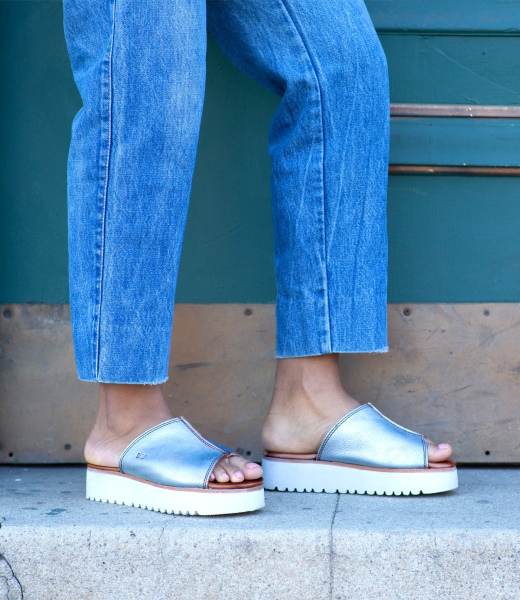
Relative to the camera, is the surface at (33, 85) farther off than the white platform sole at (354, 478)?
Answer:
Yes
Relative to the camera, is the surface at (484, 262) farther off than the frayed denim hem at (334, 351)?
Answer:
Yes
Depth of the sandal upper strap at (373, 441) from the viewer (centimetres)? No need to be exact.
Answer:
Around 139 centimetres
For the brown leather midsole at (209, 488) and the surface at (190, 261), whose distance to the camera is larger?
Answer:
The surface at (190, 261)
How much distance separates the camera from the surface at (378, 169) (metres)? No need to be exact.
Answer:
Around 1.41 metres
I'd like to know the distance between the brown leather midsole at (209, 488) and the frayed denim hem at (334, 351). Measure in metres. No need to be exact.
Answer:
Around 0.27 metres
